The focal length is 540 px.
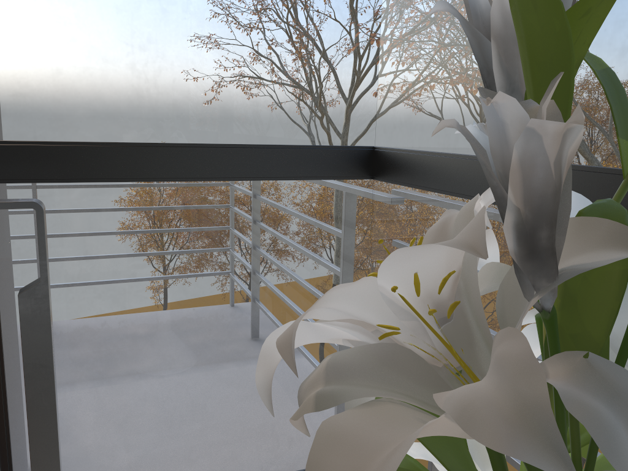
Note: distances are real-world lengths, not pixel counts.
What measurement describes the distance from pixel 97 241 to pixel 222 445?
324 centimetres

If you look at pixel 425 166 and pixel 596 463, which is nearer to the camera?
pixel 596 463

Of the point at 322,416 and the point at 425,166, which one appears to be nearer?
the point at 425,166

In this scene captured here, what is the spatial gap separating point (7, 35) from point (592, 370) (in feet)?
12.4

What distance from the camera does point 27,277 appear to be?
3.24 m

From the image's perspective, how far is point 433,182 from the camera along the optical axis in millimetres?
1275

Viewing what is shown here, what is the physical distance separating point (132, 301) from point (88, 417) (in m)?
2.55

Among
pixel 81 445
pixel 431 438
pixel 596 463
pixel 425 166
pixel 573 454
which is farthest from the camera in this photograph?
pixel 81 445

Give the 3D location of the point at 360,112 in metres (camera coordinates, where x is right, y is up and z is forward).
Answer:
(0.36, 0.92, 4.24)

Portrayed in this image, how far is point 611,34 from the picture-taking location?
9.47ft

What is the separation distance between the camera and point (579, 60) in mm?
305

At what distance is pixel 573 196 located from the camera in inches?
17.4

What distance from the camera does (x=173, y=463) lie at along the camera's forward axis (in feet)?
18.1

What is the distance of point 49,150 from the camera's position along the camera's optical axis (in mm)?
1223

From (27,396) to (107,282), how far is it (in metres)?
6.05

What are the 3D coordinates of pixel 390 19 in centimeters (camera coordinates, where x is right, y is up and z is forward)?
(302, 835, 2154)

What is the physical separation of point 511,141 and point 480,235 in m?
0.06

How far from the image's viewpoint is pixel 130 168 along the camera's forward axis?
130 cm

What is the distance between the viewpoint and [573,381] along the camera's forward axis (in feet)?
0.70

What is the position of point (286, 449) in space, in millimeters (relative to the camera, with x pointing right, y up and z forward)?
(-301, -2425, 6001)

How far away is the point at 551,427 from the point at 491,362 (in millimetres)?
42

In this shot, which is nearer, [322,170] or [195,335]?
[322,170]

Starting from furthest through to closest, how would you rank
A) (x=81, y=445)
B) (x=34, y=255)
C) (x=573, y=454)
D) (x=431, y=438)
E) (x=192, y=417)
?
1. (x=192, y=417)
2. (x=81, y=445)
3. (x=34, y=255)
4. (x=431, y=438)
5. (x=573, y=454)
